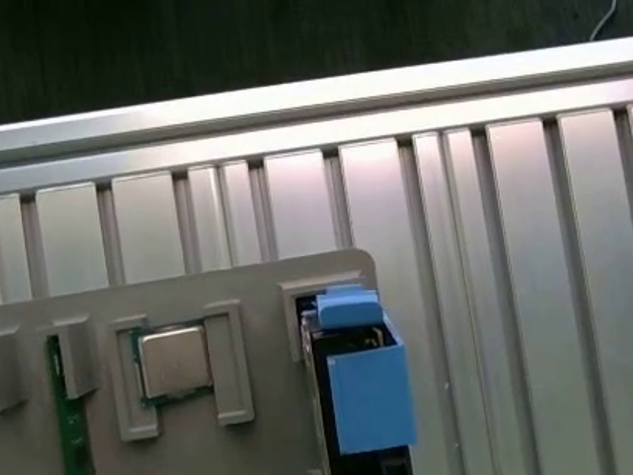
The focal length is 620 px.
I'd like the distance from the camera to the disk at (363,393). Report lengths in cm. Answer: The disk at (363,393) sits about 15.9 cm away.
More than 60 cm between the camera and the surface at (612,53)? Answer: nope
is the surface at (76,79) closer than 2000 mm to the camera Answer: yep
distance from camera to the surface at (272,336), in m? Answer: Estimated at 0.308 m.
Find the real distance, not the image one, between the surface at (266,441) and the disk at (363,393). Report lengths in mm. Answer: 164 mm
